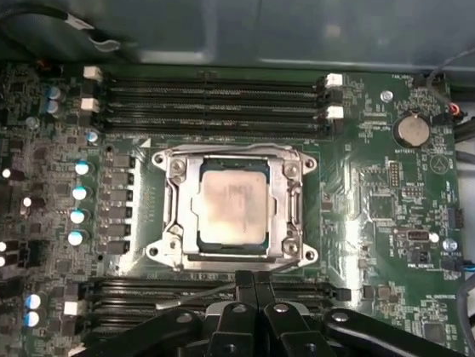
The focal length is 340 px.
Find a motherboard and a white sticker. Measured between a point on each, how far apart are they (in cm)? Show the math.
Motherboard: pixel (158, 180), depth ≈ 20.9 cm
White sticker: pixel (73, 20), depth ≈ 17.7 cm
Offset across the image ≈ 9.4 cm
Depth offset = 20.9 - 17.7 = 3.2 cm
Distance = √(offset across the image² + depth offset²) = √(9.4² + 3.2²) = 9.9 cm
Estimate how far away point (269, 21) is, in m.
0.17
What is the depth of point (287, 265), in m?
0.20
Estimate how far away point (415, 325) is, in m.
0.20
